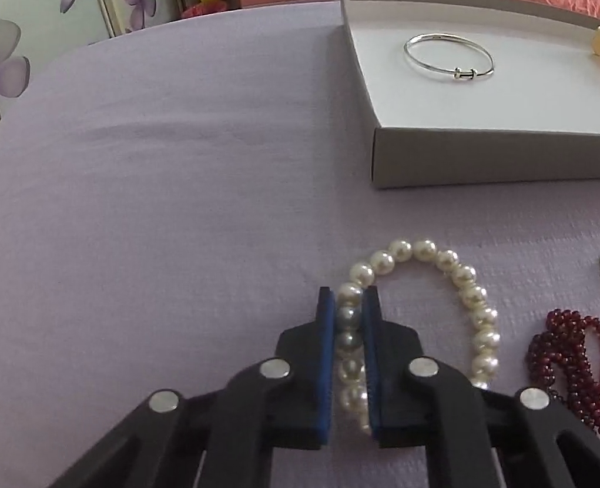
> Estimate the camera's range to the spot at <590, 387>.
Approximately 0.093 metres
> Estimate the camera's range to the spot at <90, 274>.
Approximately 0.153 metres
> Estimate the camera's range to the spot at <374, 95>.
Approximately 0.201 metres
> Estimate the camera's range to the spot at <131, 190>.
Approximately 0.180 metres
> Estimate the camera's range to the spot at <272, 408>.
Approximately 0.073 metres
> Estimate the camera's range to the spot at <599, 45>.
Approximately 0.210 metres
